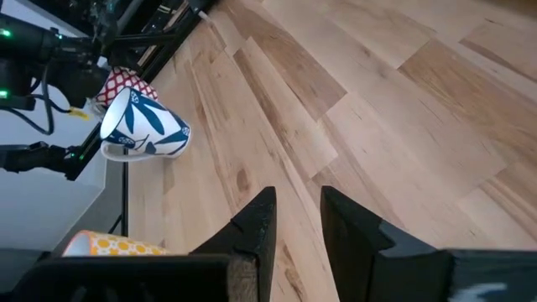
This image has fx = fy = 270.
The yellow-dotted mug located at x=90, y=243 is staying where it is; to get the white handle located at x=126, y=158 there, must it go farther from the camera or closer to it?
=> Closer.
Is the blue-leaf mug located at x=143, y=127 farther from the gripper's fingertips than 60 cm, taking the shortest straight path?
=> No.
Which direction in the image, down or up, should the white handle located at x=126, y=158 be moved toward the yellow-dotted mug located at x=90, y=243?
=> Down.
Right or left: which way would the yellow-dotted mug located at x=90, y=243 need to move to be horizontally centred in the frame?
=> Right.
Is the white handle located at x=126, y=158 located left or right of the gripper in the camera view?
=> Left.
